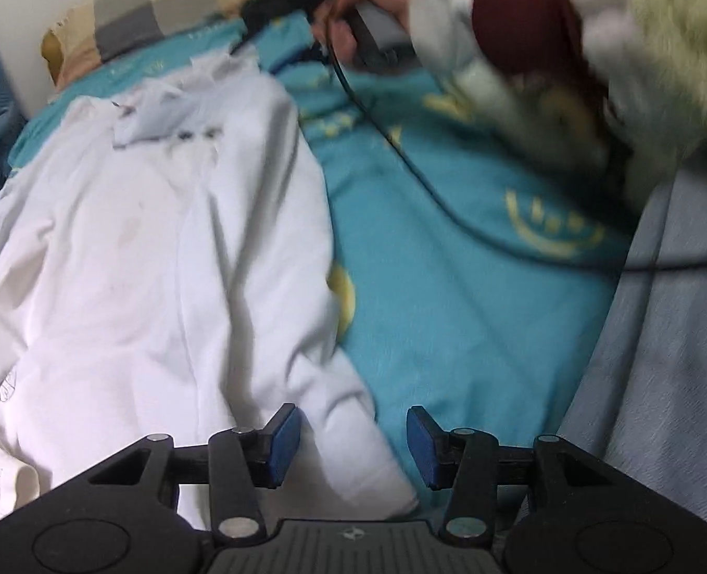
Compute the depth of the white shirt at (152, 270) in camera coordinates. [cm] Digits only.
23.4
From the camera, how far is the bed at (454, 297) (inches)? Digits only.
8.8
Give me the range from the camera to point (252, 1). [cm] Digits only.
29.6
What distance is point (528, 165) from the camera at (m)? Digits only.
0.302
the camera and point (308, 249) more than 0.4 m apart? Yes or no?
No.
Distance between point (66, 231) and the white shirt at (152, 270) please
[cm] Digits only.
12.2
